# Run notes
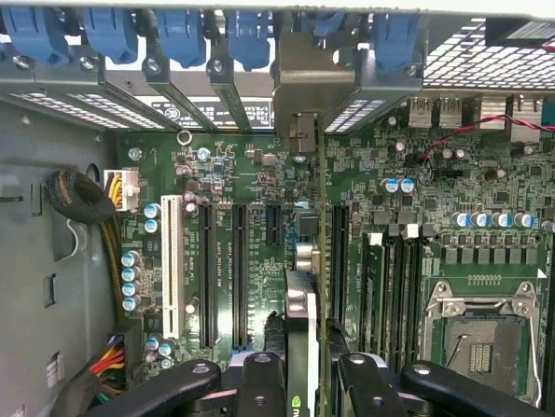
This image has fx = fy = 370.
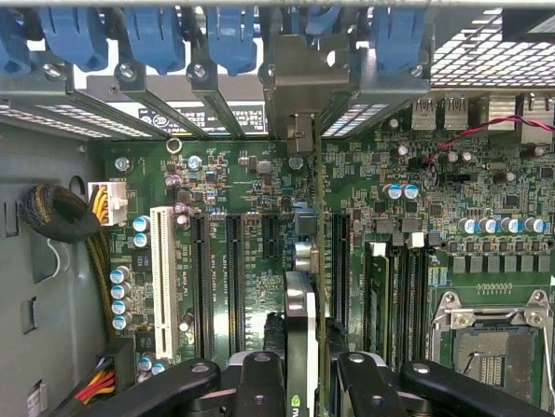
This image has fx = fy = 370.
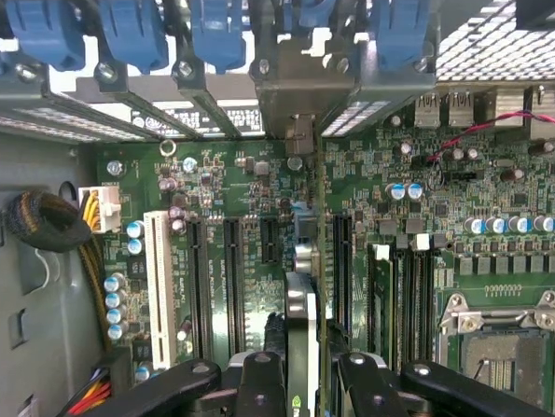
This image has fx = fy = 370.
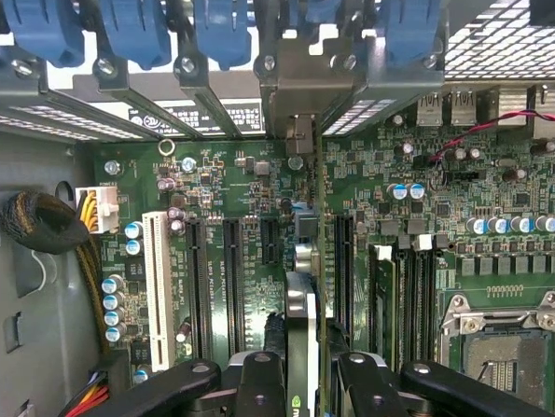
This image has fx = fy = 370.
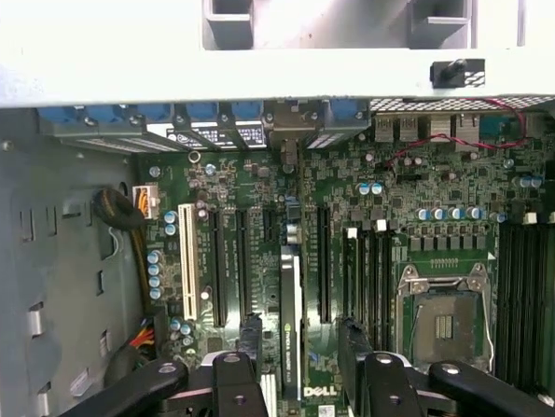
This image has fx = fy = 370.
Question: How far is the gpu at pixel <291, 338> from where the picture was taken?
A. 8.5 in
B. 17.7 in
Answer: A

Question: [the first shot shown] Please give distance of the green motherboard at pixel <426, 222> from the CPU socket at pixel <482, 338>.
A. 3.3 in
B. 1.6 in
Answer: A

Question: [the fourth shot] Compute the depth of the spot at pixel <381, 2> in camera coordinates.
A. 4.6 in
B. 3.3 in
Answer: B

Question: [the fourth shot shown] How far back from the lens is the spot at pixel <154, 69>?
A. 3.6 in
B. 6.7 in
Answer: A

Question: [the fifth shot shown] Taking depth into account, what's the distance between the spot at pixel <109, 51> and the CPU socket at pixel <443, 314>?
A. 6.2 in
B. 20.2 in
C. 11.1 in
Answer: C

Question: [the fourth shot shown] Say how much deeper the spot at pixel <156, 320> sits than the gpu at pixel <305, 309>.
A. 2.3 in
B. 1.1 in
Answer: A

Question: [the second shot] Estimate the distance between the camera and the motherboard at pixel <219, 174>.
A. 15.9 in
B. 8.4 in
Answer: B

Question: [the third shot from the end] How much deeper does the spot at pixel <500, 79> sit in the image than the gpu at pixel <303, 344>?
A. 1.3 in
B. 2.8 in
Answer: A

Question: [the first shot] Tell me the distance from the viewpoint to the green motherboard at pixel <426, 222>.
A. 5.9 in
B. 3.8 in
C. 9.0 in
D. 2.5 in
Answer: C

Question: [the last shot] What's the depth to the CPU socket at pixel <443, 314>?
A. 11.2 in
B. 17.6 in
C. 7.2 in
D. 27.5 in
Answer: A

